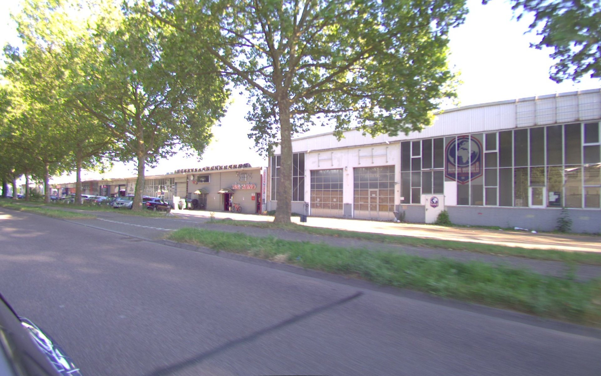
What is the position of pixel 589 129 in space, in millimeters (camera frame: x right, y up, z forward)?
(16725, 3162, 17787)

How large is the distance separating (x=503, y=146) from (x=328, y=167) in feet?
46.7

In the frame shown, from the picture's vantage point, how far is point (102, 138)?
33079mm

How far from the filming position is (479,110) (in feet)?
70.3

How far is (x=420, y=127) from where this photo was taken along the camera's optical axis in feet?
78.9

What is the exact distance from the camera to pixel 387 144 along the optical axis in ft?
85.2

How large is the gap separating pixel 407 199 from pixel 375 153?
4.74m

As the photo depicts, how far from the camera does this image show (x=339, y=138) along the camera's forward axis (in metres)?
28.9

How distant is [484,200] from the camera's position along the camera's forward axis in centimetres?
2116

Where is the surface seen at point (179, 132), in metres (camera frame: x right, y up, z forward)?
(-10.56, 4.76, 28.30)

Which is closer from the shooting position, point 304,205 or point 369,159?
point 304,205

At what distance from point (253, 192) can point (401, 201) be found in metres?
17.8

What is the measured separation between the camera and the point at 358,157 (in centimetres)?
2775

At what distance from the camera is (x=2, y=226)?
35.1 feet

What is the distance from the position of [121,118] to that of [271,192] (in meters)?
15.9

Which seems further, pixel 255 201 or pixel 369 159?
pixel 255 201

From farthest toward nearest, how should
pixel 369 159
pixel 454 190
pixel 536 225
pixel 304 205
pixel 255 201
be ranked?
pixel 255 201 > pixel 369 159 > pixel 454 190 > pixel 536 225 > pixel 304 205

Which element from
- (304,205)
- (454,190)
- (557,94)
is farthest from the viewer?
(454,190)

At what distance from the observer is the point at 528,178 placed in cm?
1953

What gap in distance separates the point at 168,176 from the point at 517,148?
46.3 m

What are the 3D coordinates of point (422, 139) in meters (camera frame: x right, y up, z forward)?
(9.70, 3.53, 23.93)

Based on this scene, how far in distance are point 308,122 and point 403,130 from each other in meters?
8.36

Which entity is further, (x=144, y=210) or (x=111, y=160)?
(x=111, y=160)
